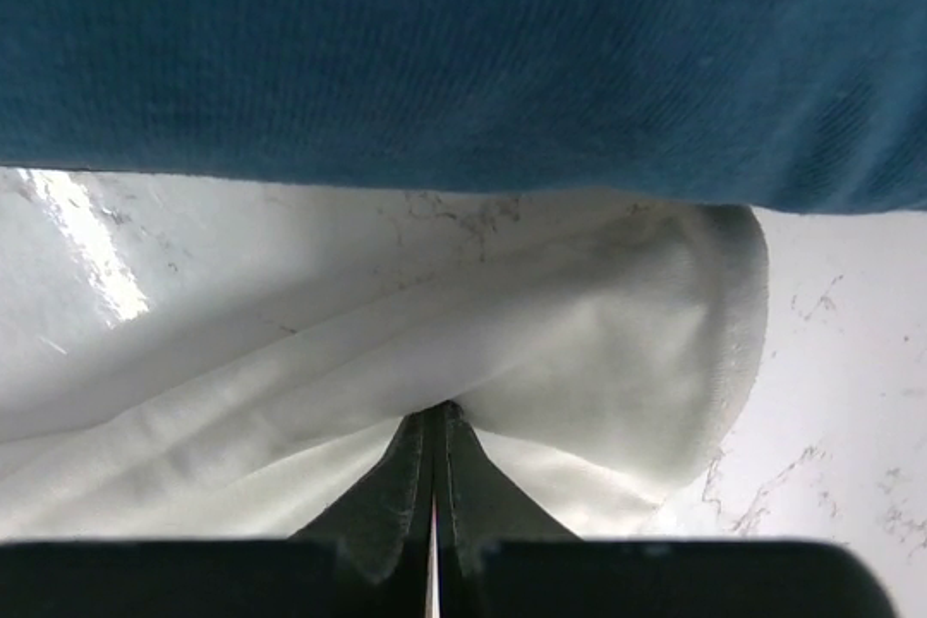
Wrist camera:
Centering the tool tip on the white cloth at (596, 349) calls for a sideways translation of 0.037 m to the right.
